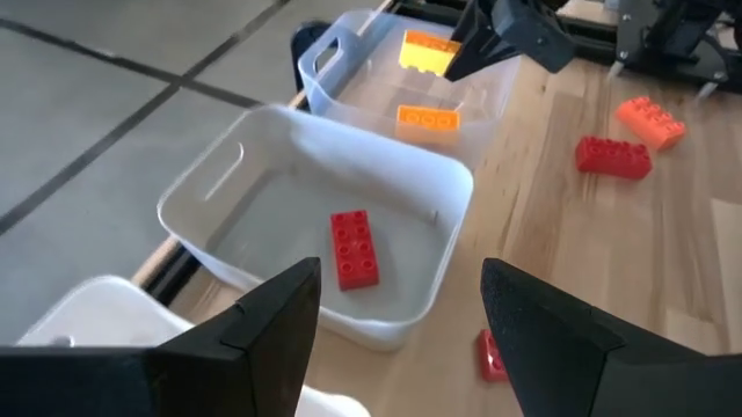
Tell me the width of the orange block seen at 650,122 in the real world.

0.040 m

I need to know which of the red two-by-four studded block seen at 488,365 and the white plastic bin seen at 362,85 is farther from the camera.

the white plastic bin

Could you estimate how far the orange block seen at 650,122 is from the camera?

0.396 m

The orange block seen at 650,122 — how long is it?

0.065 m

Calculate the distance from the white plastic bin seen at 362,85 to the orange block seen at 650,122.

0.320 m

